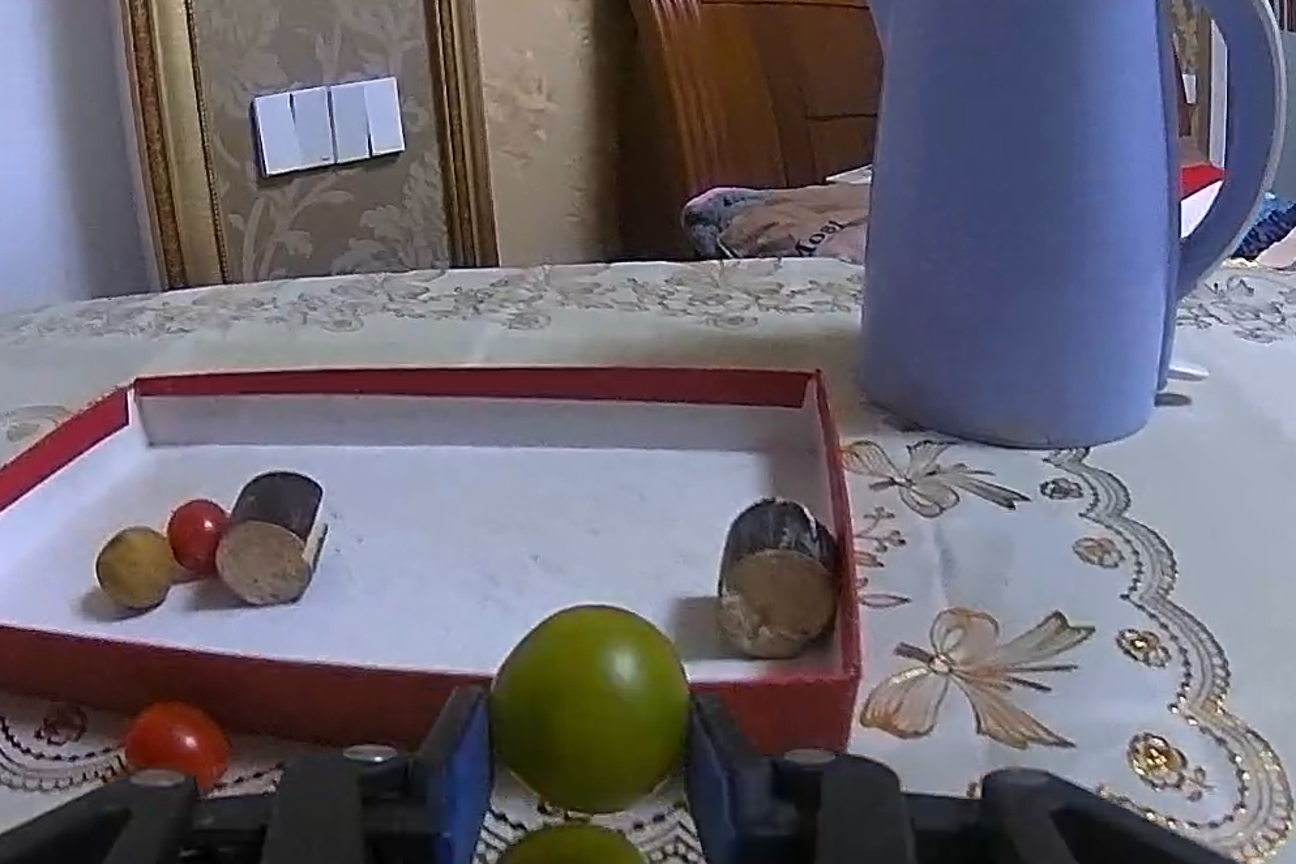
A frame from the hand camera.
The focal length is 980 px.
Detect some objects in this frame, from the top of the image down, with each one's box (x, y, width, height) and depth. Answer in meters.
1. white light switch: [356, 77, 49, 78], 1.071 m
2. white light switch: [329, 84, 43, 79], 1.040 m
3. white light switch: [291, 86, 43, 82], 1.026 m
4. white light switch: [252, 91, 49, 85], 1.006 m
5. dark cut sugarcane piece: [215, 471, 113, 135], 0.304 m
6. dark cut sugarcane piece: [717, 499, 122, 160], 0.267 m
7. red cherry tomato: [166, 499, 62, 78], 0.327 m
8. small yellow-green fruit: [95, 526, 84, 86], 0.306 m
9. red cherry tomato: [123, 702, 108, 90], 0.229 m

